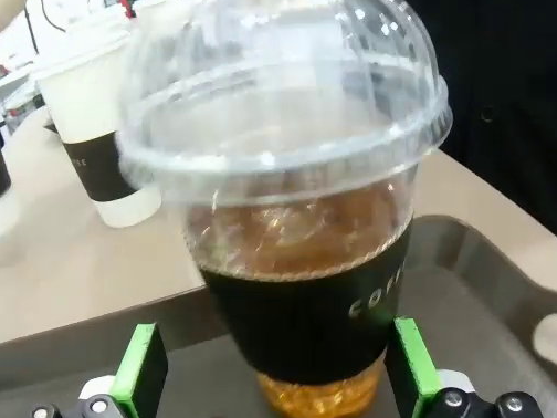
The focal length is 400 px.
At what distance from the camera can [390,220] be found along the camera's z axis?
0.324ft

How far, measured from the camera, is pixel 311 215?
9.1 centimetres

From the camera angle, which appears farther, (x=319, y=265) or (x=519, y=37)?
(x=519, y=37)

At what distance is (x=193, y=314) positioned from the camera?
221 mm

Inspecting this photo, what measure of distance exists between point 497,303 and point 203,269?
182mm

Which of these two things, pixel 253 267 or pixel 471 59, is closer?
pixel 253 267

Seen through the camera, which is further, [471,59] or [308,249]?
[471,59]

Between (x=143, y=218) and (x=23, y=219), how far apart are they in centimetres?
17.0

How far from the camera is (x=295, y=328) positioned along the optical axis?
112 mm

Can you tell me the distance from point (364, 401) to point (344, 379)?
4.1cm

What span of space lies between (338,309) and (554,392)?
15.0 centimetres

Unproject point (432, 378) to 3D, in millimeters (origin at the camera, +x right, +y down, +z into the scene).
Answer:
(42, 46, 97)

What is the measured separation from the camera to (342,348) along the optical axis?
121 mm

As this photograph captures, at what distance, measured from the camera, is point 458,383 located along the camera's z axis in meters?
0.097

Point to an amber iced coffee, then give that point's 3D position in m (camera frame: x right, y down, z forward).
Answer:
(296, 219), at (0.004, 0.002, 0.091)

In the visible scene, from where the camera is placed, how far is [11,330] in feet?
0.824

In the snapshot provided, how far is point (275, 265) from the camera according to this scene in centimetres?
9.8

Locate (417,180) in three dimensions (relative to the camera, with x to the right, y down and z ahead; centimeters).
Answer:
(12.3, -2.5, 34.0)
